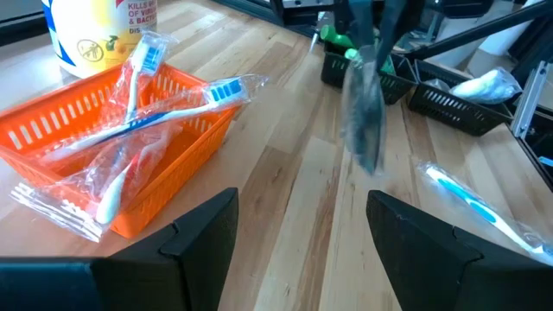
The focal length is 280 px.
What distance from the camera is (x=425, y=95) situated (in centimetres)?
45.2

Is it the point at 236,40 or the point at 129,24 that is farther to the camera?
the point at 236,40

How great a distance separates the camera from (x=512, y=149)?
0.475 meters

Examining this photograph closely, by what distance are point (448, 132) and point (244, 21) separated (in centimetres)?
44.2

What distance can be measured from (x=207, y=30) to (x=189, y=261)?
0.513m

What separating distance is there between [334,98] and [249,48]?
0.580 feet

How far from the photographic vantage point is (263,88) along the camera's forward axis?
401 millimetres

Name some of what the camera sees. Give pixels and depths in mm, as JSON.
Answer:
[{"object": "dangling bag", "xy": [363, 109], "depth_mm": 202}]

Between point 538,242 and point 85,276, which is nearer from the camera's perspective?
point 85,276

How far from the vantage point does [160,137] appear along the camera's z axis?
22.7 cm

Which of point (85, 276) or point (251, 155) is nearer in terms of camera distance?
point (85, 276)

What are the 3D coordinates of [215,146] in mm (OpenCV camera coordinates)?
(-60, -11, 268)

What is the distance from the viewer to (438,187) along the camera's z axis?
13.38 inches

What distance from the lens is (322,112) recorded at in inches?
15.62

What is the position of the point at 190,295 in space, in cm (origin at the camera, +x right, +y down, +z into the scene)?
(-2.0, 3.1, 6.3)

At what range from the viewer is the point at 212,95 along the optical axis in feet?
0.781

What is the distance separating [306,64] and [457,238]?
472 millimetres

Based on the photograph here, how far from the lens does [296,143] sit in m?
0.330
